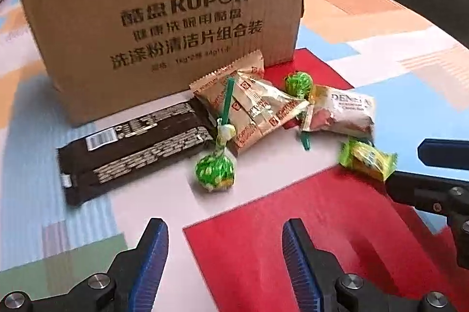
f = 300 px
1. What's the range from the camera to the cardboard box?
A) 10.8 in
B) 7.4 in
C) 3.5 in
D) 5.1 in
B
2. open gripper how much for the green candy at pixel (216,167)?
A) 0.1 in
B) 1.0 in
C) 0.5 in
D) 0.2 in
B
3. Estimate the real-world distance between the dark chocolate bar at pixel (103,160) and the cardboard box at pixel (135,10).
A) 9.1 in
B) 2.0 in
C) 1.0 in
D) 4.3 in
D
